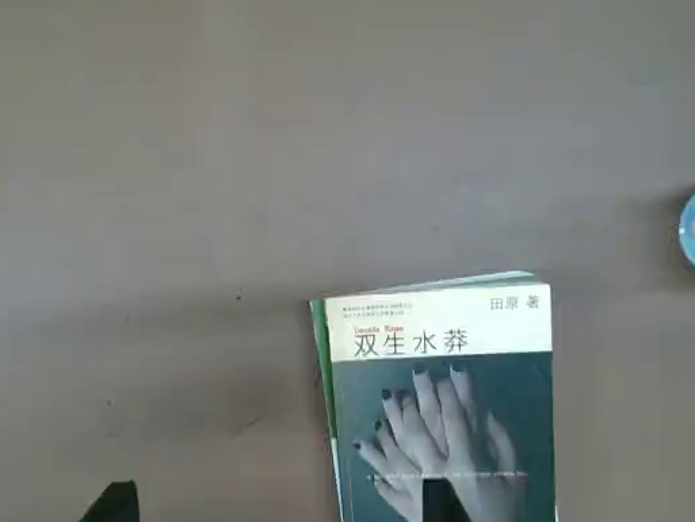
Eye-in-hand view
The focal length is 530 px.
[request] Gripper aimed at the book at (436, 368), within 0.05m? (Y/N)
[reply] N
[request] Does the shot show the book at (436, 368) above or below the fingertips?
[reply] above
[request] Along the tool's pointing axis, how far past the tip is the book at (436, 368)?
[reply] ~24.5cm
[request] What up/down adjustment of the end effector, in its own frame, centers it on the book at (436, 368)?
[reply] down 2.4cm
